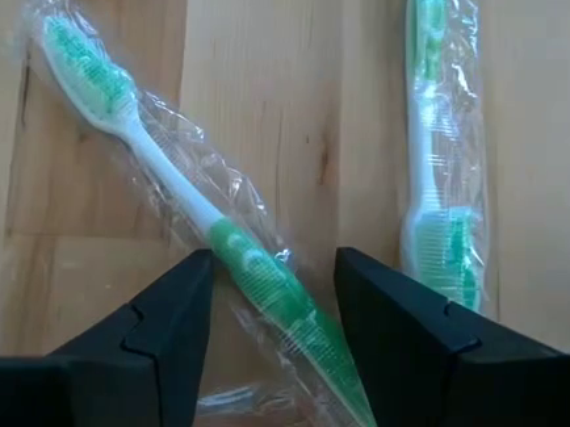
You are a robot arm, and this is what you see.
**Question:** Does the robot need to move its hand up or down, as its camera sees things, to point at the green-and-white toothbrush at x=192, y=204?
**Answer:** up

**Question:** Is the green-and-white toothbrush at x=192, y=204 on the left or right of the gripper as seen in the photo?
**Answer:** left

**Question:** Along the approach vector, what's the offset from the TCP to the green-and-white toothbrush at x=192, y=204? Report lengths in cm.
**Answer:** 0.5

